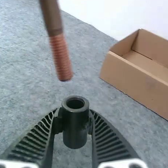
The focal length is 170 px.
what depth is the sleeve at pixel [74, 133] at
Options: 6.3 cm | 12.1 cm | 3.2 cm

12.1 cm

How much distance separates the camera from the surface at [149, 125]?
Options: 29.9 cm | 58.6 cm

29.9 cm

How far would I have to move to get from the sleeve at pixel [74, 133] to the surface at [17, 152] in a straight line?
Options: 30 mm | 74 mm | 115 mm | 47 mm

47 mm

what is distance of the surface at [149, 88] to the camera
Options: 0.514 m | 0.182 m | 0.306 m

0.306 m

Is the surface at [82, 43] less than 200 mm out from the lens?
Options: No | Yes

No

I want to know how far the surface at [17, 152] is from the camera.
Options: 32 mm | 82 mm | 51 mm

82 mm

